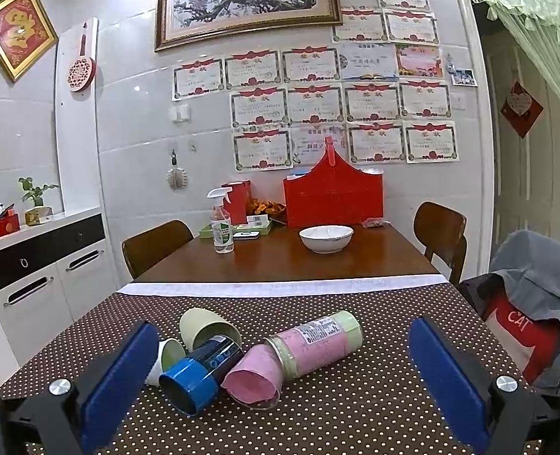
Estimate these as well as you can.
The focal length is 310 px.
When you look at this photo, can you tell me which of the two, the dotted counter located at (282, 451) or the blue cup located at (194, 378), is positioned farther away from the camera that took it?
The blue cup.
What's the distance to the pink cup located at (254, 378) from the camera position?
Close to 333 mm.
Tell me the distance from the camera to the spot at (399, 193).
About 1424 mm from the camera.
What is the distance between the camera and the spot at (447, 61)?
About 1239 mm.
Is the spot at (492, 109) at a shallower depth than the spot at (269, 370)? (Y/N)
N
